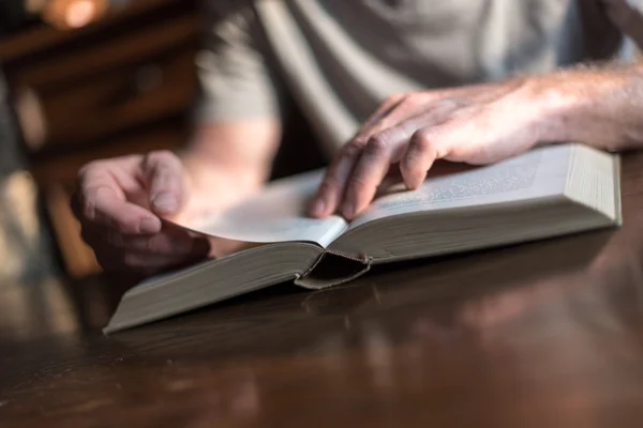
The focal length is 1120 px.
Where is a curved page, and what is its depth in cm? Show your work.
Location: (275, 215)
Endpoints: (183, 226), (340, 217)
Apparent size = √((340 - 183)² + (226 - 217)²) = 157 px
Actual size ≈ 9.6 cm
Distance from the camera = focal length × actual size / apparent size = 1120 × 9.6 / 157 = 68.5 cm
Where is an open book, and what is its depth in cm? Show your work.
Location: (388, 229)
Endpoints: (122, 297), (615, 178)
Apparent size = √((615 - 122)² + (297 - 178)²) = 507 px
Actual size ≈ 27.2 cm
Distance from the camera = focal length × actual size / apparent size = 1120 × 27.2 / 507 = 60.1 cm
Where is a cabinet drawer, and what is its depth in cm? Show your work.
Location: (108, 88)
Endpoints: (20, 122), (196, 47)
Apparent size = √((196 - 20)² + (122 - 47)²) = 191 px
Actual size ≈ 24.9 cm
Distance from the camera = focal length × actual size / apparent size = 1120 × 24.9 / 191 = 146.0 cm
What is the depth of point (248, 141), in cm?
101.0
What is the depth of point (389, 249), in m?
0.59
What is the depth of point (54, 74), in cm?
150.4
